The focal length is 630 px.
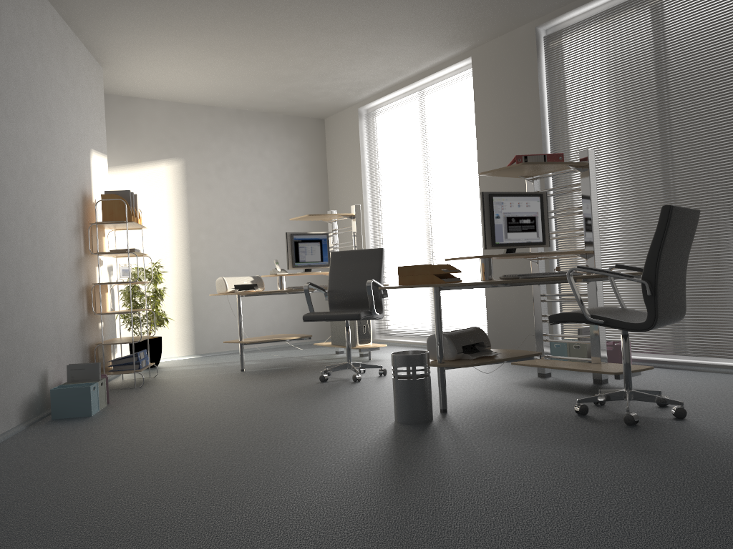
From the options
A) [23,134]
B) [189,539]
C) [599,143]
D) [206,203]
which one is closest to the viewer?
[189,539]

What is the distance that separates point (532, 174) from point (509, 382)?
4.85ft

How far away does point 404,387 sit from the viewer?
336 centimetres

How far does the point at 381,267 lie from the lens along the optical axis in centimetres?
529

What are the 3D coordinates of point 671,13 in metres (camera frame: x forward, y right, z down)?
(4.66, 2.24, -1.91)

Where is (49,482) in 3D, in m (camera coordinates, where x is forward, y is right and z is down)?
(2.67, -1.33, 0.87)

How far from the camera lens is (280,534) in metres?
1.96

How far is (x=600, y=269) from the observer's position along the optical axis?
312 cm

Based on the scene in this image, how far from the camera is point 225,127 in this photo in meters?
7.74

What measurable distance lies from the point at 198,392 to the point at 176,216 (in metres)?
3.11

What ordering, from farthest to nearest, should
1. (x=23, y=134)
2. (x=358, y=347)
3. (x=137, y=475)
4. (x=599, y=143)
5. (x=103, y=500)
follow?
(x=358, y=347) → (x=599, y=143) → (x=23, y=134) → (x=137, y=475) → (x=103, y=500)

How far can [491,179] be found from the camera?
6098 mm

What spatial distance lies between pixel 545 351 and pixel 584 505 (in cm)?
261

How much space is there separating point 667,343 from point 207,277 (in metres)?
5.00

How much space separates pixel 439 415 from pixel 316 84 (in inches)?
184

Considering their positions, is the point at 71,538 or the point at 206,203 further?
the point at 206,203

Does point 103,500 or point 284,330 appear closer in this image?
point 103,500

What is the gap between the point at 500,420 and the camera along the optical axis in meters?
3.32

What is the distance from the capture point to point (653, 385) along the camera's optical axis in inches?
160

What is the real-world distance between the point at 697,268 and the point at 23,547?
4.42 metres

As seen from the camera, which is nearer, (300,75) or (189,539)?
(189,539)

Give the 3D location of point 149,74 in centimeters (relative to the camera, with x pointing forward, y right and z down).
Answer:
(644, -220, -203)

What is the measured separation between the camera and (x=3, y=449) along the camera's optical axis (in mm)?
3293
